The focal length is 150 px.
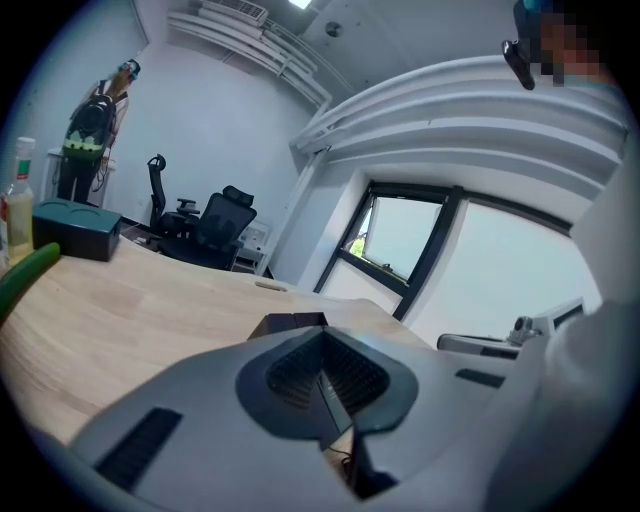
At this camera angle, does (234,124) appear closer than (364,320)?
No

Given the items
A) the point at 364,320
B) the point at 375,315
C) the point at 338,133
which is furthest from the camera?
the point at 338,133

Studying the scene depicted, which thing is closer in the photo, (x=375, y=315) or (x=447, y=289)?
(x=375, y=315)

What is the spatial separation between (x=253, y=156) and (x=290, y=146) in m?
0.556

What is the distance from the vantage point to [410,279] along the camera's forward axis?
96.4 cm

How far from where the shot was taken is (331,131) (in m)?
1.307

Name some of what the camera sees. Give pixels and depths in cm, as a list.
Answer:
- telephone (295, 323): 21.4 cm

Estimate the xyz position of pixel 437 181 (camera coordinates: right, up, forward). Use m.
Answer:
(0.905, 0.562, 0.927)

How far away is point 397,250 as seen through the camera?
136.3cm

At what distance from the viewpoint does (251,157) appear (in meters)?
1.694

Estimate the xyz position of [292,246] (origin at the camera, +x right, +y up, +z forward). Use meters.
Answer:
(-0.346, 0.094, 1.852)

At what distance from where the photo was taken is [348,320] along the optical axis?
1.664ft

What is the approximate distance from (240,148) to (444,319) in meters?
2.692

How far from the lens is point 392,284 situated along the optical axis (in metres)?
1.073

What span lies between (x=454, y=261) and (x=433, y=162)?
27.00 inches

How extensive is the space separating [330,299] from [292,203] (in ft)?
4.837

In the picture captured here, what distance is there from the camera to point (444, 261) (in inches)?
34.41

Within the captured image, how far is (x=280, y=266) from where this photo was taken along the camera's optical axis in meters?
1.947
